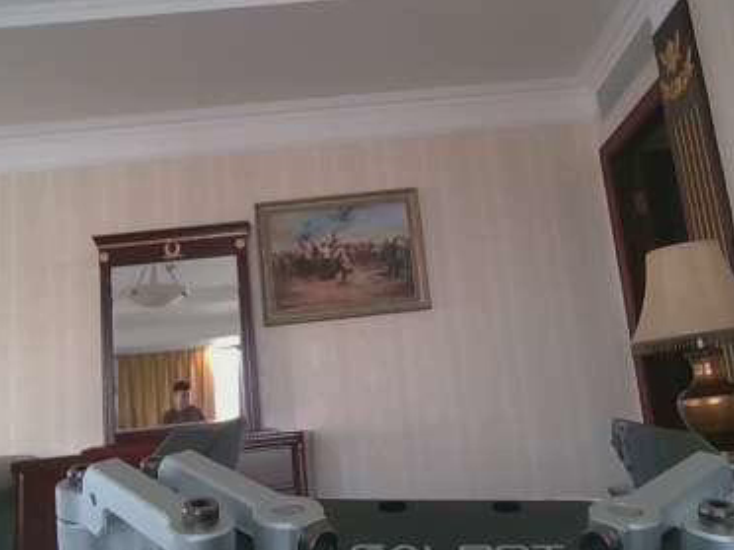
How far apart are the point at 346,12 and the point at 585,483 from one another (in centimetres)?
232.7

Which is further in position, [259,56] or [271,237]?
[271,237]

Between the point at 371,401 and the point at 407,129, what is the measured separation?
4.455ft

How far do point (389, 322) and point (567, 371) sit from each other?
0.871m

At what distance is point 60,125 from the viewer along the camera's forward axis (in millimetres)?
3810

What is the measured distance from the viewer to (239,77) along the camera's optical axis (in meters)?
3.529

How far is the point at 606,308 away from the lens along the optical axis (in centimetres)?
369.0

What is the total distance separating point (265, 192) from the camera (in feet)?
12.493

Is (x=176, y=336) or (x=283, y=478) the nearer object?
(x=283, y=478)

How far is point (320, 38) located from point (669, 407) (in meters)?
2.226

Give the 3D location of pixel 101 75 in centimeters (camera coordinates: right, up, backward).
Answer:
(-115.6, 87.2, -338.5)

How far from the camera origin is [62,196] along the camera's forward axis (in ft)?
12.496

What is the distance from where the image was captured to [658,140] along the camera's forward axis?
131.45 inches

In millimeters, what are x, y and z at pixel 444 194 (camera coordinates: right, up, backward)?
(388, 400, -3805)

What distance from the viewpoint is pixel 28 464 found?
122.44 inches

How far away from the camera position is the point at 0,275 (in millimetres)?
3734

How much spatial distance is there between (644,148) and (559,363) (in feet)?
3.519

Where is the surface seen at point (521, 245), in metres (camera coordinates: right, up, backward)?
(0.759, 0.145, -3.752)

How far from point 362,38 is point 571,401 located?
6.259ft

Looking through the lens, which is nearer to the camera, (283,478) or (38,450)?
(283,478)

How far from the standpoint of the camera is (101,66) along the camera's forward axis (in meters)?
3.286
